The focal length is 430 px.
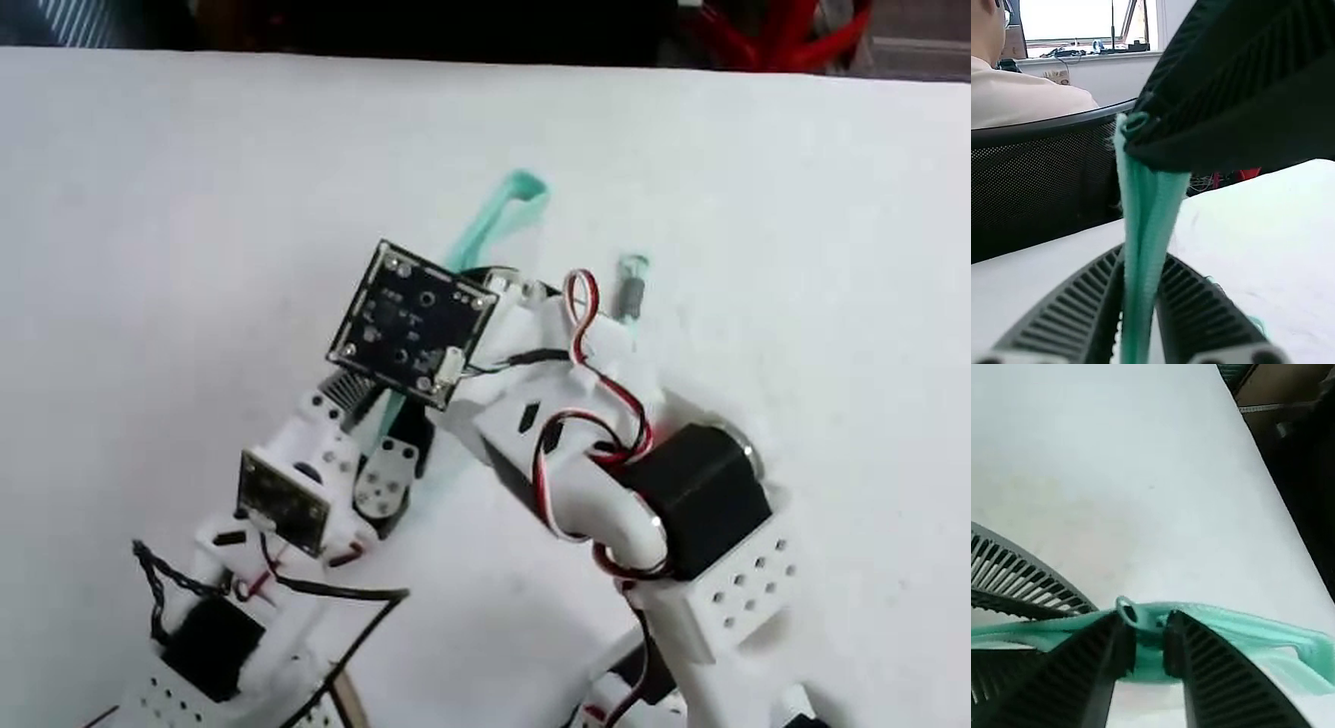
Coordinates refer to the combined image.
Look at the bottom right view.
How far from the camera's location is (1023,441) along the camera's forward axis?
14.40 inches

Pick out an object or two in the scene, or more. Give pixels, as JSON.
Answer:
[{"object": "mint-green pouch", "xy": [1260, 643]}]

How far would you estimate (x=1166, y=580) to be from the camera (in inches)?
15.50

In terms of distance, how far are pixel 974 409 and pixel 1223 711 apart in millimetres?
338

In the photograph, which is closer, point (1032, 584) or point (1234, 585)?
point (1032, 584)

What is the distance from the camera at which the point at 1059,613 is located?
180 mm

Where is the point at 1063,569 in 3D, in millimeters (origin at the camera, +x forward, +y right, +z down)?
(349, -72, 19)

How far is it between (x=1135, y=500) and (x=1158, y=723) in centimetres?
19.3

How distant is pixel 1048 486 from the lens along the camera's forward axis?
0.36 meters

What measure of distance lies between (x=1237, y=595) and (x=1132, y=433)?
7.46 inches

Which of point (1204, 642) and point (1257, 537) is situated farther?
point (1257, 537)

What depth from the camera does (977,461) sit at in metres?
0.34

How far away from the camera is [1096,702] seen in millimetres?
101

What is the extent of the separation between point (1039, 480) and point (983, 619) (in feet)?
0.40

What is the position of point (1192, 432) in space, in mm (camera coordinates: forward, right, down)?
(468, 43, -122)

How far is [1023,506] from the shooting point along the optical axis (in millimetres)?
348

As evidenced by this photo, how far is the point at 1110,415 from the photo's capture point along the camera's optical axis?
0.42 meters
